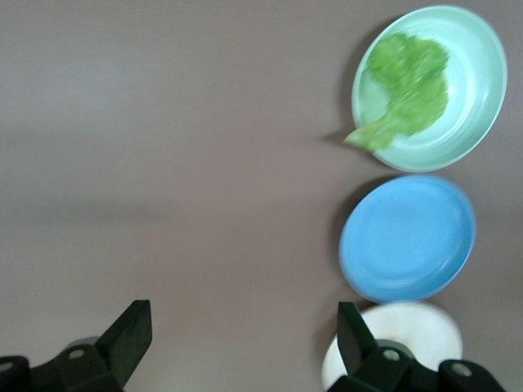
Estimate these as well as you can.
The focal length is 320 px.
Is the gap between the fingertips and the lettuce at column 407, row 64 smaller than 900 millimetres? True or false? true
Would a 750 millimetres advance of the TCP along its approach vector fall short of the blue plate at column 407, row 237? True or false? false
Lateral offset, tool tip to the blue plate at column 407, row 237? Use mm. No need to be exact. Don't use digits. two hundred twenty-five millimetres to the right
